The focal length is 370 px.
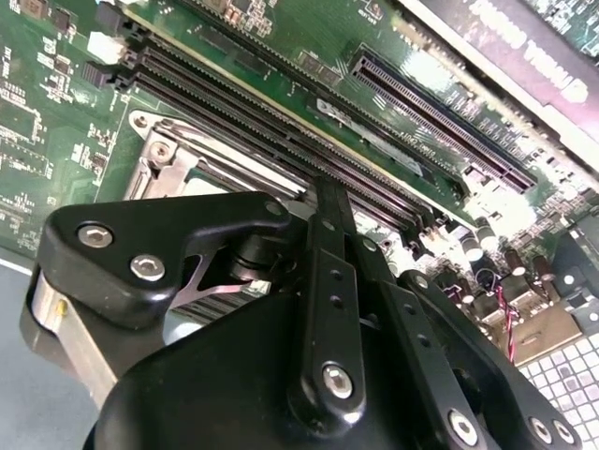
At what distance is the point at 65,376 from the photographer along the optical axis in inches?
7.24

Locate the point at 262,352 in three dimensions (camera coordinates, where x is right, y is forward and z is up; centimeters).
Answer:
(-0.7, 6.9, -2.4)

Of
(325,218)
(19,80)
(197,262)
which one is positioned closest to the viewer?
(197,262)

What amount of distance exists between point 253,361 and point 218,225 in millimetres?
39

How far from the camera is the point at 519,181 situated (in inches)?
5.89

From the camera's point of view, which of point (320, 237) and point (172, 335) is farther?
point (172, 335)

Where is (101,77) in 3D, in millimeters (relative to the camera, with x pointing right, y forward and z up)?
(-65, 121, 48)

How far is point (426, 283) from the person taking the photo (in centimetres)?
11.9

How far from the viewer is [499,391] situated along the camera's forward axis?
0.084 meters

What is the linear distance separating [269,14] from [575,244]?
0.557 ft

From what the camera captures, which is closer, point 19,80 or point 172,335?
point 19,80

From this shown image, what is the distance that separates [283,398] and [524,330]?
0.177 metres

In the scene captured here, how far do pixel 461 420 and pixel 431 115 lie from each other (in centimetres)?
10.2

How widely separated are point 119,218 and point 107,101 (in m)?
0.090

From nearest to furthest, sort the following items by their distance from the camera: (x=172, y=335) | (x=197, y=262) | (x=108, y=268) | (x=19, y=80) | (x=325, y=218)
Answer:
1. (x=108, y=268)
2. (x=197, y=262)
3. (x=325, y=218)
4. (x=19, y=80)
5. (x=172, y=335)

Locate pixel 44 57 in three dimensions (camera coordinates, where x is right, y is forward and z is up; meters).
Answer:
(-0.095, 0.137, 0.062)

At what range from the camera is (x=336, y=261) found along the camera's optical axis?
97mm

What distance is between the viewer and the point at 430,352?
7.8 cm

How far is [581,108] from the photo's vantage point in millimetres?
69

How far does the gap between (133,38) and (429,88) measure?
0.345ft

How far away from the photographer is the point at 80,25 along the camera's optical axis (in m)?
0.129

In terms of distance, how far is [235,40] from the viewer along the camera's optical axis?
0.405 ft
